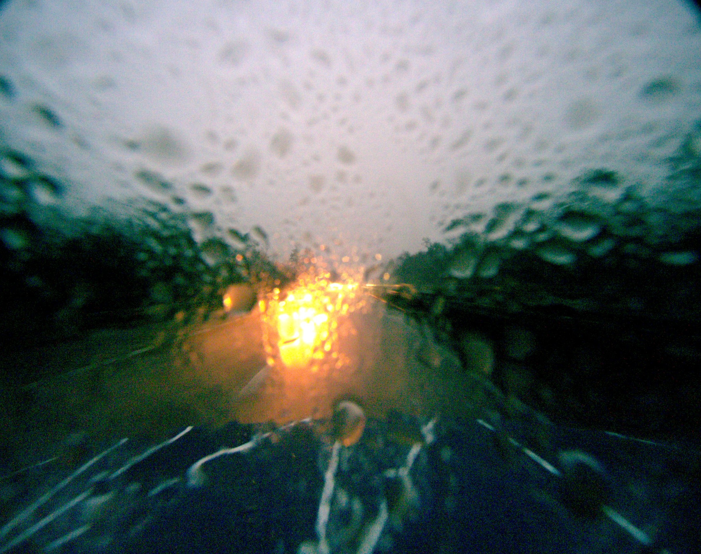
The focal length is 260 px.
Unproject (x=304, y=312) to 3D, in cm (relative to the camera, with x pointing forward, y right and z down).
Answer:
(1557, -275, 214)

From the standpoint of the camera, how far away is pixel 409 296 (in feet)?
53.0

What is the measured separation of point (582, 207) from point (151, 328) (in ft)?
198

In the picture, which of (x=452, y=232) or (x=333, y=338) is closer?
(x=333, y=338)

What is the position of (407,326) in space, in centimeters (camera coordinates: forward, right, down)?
(1013, 219, 190)

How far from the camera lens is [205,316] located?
15728 millimetres

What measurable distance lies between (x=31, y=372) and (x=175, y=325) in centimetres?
657

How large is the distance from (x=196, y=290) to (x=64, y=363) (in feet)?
106

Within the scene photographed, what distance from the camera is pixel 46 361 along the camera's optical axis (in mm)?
6340

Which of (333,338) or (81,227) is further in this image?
(81,227)

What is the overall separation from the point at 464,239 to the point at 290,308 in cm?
7130

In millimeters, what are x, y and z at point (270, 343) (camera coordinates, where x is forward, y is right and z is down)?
(7622, -2352, 1967)

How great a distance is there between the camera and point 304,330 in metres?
9.48

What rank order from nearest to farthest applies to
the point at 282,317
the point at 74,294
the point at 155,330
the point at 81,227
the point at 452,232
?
the point at 155,330, the point at 282,317, the point at 74,294, the point at 81,227, the point at 452,232

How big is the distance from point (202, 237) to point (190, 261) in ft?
36.4

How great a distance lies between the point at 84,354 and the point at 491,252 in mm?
71497

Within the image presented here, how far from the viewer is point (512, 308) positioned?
7.30 meters

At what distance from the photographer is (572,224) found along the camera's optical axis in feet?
119

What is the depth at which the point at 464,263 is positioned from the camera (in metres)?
71.2

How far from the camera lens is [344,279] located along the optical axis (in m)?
4.03

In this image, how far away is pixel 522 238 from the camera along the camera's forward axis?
135 feet

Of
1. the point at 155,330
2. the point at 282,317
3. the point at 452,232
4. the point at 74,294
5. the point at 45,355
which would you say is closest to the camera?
the point at 45,355

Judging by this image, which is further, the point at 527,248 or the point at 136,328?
the point at 527,248
